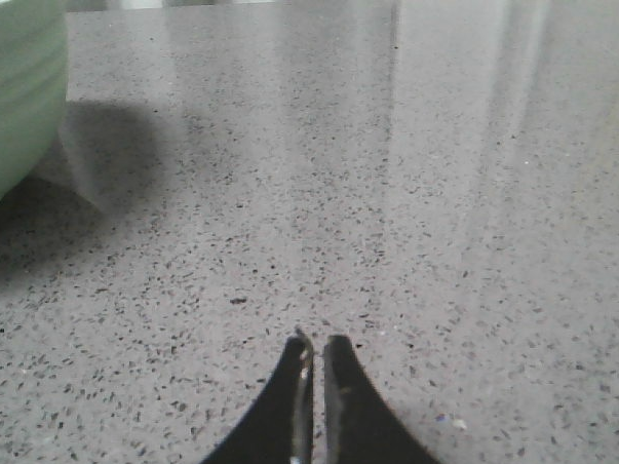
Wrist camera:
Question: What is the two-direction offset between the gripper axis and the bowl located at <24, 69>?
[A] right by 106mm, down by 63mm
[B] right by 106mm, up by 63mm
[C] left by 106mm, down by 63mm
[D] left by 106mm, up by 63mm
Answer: D

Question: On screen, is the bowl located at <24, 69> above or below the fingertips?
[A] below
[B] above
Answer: B

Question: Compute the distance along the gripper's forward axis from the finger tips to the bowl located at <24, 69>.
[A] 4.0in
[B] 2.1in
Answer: A

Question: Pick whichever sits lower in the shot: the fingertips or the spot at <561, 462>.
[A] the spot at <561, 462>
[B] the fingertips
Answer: A

